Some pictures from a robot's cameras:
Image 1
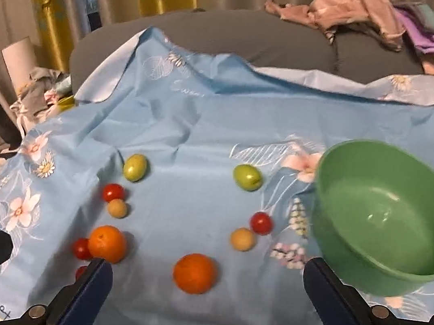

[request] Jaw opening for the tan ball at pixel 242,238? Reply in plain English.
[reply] 1.1 in
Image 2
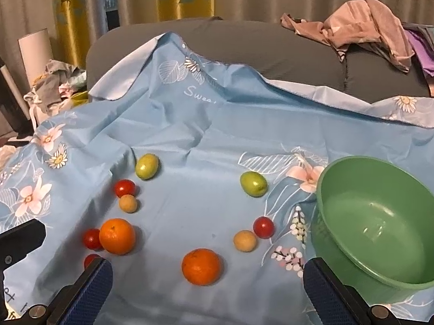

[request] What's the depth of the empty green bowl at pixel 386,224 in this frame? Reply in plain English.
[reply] Somewhere near 11.9 in.
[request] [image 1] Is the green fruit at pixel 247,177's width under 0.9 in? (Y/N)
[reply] N
